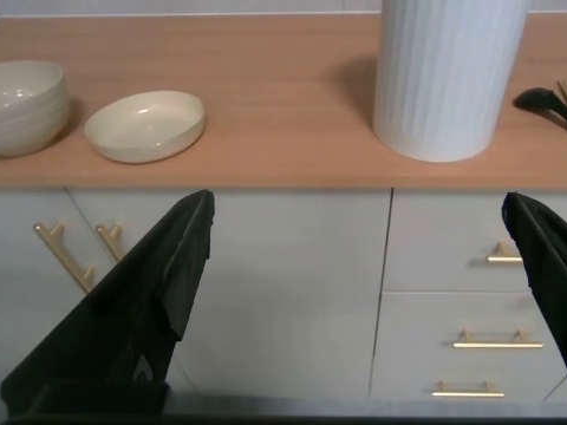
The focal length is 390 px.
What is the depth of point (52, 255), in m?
0.503
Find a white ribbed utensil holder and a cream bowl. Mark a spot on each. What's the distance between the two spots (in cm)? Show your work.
White ribbed utensil holder: pixel (449, 72), depth ≈ 32.9 cm
Cream bowl: pixel (8, 106), depth ≈ 36.3 cm
Offset across the image ≈ 40.8 cm
Depth offset = 36.3 − 32.9 = 3.4 cm
Straight-line distance = √(offset across the image² + depth offset²) = √(40.8² + 3.4²) = 40.9 cm
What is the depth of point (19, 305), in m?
0.602
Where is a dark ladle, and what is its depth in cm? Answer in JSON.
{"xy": [543, 103], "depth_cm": 45.9}
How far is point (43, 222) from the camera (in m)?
0.454
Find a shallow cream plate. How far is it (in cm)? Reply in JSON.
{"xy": [145, 124], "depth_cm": 43.6}
